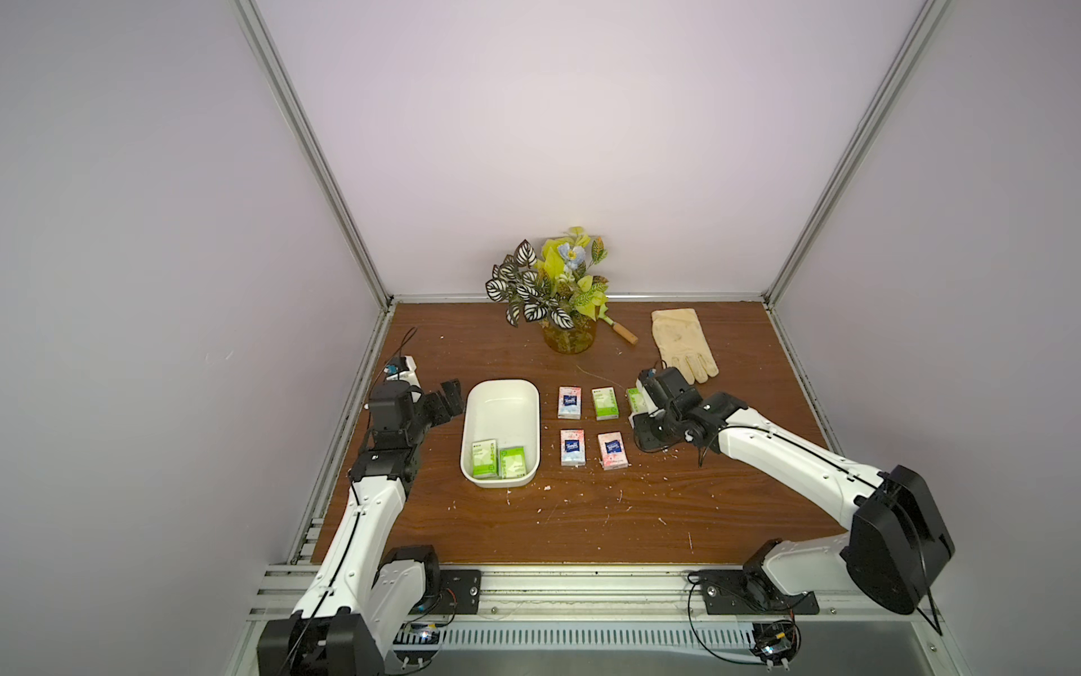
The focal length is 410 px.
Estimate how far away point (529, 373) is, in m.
1.087
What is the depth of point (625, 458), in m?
0.891
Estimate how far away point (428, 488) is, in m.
0.876
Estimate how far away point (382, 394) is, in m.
0.626
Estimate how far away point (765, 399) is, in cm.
101.4
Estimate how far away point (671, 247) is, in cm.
113.0
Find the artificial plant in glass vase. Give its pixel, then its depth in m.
(557, 287), 0.945 m
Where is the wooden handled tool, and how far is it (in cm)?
(625, 334), 112.9 cm
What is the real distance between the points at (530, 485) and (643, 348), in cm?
47.8
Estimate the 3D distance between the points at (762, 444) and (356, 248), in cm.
105.3
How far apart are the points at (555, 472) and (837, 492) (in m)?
0.558
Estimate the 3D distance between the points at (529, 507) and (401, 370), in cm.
39.0
